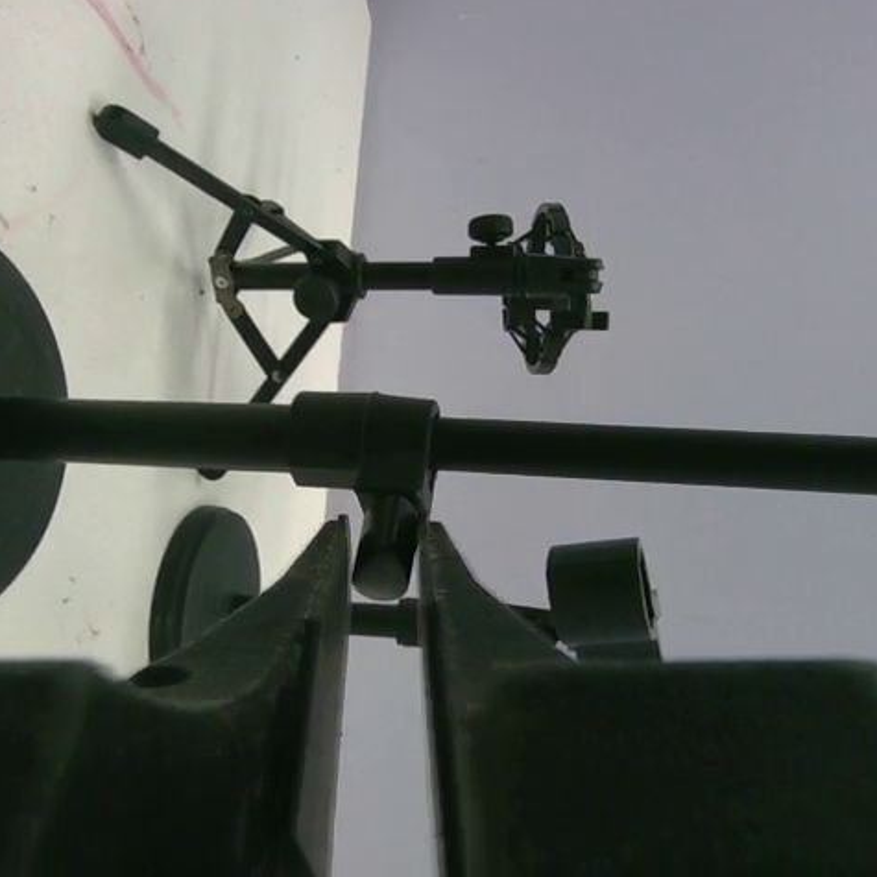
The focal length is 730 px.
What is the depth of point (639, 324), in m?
0.671
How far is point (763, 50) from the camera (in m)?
0.719
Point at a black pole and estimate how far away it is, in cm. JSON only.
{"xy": [874, 466], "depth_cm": 14.7}
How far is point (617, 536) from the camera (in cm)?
62.9
